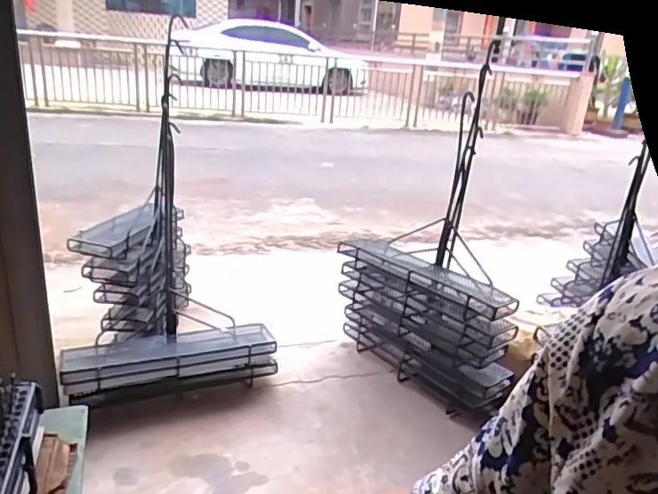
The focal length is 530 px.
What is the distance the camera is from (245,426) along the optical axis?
156.5 centimetres

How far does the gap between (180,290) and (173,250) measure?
0.556 feet

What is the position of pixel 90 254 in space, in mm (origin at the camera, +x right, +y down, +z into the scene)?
(-808, 26, 1799)

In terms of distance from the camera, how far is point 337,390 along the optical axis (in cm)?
180.0

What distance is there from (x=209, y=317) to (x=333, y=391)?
1.623 ft

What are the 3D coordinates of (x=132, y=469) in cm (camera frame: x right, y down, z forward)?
(-51.0, 57.7, 137.7)

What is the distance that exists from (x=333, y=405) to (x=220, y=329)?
45.4 cm

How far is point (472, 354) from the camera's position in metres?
1.59

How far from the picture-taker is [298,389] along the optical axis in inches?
70.03

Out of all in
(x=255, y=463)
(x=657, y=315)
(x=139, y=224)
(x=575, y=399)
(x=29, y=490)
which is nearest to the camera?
(x=657, y=315)

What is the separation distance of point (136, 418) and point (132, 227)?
2.656 feet

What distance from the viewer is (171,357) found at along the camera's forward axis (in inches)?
63.66

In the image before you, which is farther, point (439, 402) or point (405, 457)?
point (439, 402)

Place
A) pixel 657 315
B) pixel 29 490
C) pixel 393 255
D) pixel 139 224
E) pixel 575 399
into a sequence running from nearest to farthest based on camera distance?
pixel 657 315 < pixel 575 399 < pixel 29 490 < pixel 393 255 < pixel 139 224

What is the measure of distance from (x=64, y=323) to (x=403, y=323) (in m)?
1.34

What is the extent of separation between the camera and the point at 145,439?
1480mm

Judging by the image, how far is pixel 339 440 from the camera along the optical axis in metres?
1.57

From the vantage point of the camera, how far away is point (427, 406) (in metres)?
1.73

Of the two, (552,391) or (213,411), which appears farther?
(213,411)

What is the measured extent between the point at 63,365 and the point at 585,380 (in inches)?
60.19

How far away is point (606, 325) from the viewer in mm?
258

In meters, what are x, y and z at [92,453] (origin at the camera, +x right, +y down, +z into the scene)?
(-0.626, 0.548, 1.410)
